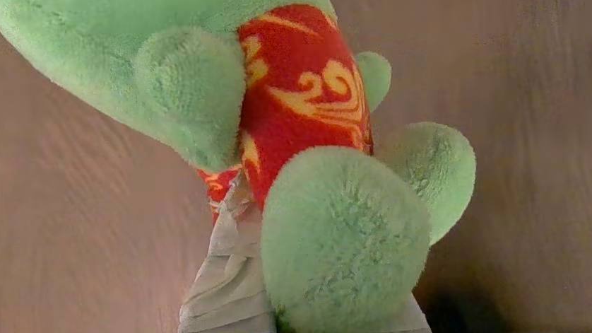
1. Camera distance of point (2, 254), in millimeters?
Looks like 590 millimeters.
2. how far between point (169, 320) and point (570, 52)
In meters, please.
I get 0.687 meters.
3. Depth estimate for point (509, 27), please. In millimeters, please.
Looks like 674 millimeters.
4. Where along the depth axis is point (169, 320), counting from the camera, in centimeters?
It's about 65.3 centimeters away.
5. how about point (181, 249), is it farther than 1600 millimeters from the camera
no
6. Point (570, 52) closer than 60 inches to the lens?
yes
